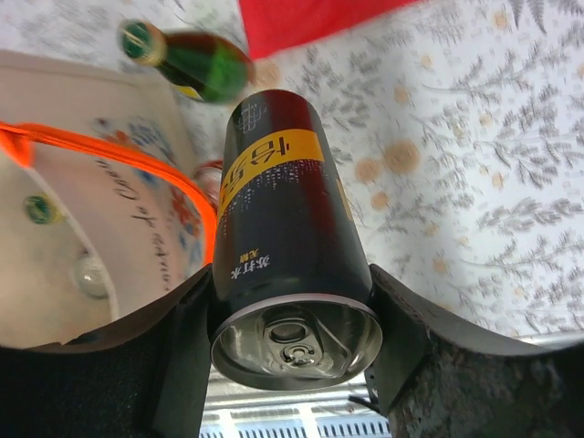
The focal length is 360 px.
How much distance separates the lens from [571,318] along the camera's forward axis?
0.41 meters

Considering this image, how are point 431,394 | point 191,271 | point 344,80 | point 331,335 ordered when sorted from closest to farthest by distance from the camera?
point 431,394 → point 331,335 → point 191,271 → point 344,80

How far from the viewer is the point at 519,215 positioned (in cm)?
39.8

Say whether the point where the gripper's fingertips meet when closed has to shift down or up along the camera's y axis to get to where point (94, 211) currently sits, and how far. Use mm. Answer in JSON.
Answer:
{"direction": "up", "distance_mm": 26}

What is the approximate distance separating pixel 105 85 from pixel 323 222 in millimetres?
333

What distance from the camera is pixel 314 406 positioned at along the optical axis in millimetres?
503

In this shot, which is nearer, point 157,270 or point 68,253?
point 157,270

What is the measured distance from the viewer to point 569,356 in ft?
0.13

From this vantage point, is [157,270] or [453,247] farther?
[453,247]

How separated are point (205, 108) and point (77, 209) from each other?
0.25 meters

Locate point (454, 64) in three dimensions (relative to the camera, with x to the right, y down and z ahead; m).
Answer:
(0.170, -0.169, 0.376)

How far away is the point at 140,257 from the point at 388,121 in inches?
11.58

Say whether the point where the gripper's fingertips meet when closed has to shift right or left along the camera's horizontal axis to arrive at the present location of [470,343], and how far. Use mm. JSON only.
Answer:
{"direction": "right", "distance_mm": 34}

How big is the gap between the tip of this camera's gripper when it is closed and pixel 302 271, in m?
0.05

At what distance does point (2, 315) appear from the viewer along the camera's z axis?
32.9 centimetres

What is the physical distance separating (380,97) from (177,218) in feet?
0.84

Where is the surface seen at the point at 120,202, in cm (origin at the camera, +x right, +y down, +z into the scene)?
(-12.8, -1.6, 26.2)

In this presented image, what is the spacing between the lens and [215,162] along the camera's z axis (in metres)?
0.34

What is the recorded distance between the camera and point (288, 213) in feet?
0.38

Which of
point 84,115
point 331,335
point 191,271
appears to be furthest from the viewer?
point 191,271

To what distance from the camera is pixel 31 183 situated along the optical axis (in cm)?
37.7

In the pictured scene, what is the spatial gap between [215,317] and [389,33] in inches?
15.03

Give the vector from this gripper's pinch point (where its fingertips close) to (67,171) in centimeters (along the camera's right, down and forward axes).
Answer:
(-14.8, -5.3, 8.1)

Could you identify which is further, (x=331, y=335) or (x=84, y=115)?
(x=84, y=115)

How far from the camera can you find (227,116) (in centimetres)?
43.5

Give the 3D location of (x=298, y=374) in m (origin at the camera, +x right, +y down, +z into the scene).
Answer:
(0.001, 0.050, 0.117)

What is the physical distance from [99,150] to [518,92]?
40.0 centimetres
